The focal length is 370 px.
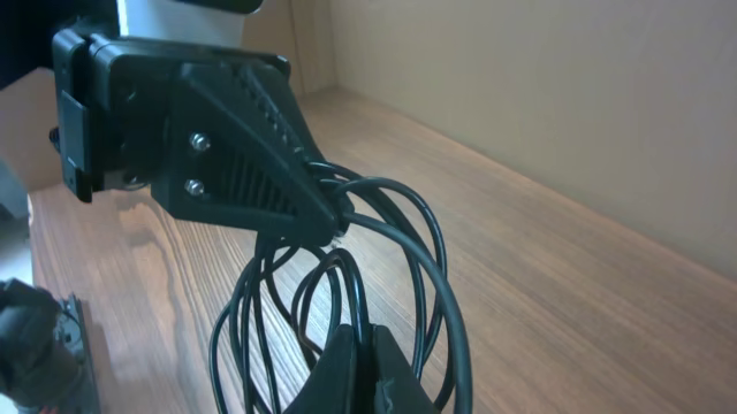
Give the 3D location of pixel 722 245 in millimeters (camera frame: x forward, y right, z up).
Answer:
(510, 493, -54)

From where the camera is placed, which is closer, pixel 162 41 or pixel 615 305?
pixel 162 41

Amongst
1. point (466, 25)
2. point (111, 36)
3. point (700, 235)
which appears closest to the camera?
point (111, 36)

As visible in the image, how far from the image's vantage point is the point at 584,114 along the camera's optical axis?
0.583 meters

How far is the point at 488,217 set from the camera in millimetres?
633

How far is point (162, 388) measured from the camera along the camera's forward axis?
0.443 metres

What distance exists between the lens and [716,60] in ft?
1.427

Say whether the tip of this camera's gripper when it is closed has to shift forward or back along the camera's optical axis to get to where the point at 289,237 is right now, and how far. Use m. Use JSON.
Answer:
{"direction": "forward", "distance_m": 0.048}

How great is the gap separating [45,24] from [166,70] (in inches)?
4.06

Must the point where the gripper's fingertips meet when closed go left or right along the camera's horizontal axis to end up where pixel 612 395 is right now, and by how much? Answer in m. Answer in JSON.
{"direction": "right", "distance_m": 0.272}

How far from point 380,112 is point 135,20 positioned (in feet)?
2.752

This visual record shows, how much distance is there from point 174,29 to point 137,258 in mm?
571

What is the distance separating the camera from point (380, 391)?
6.2cm

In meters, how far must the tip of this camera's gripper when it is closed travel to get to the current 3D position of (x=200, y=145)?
0.094

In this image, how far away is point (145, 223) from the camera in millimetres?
675

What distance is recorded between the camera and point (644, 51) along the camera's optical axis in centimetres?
48.5

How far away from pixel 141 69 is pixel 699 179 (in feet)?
2.119

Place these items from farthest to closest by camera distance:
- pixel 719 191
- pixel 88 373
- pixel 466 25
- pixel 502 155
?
pixel 502 155 > pixel 466 25 > pixel 719 191 > pixel 88 373

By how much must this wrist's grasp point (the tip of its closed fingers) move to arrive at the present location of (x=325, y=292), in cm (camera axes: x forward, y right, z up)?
(44.0, -5.6, -8.9)

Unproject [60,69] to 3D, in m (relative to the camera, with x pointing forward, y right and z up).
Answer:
(0.126, -0.104, 0.047)

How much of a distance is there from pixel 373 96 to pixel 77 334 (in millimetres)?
803

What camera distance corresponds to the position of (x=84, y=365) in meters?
0.450

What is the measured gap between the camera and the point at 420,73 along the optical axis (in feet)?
2.707

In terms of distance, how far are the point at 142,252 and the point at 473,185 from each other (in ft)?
1.950

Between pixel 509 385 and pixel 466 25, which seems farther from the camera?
pixel 466 25

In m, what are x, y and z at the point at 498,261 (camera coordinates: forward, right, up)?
(0.559, 0.200, -0.083)
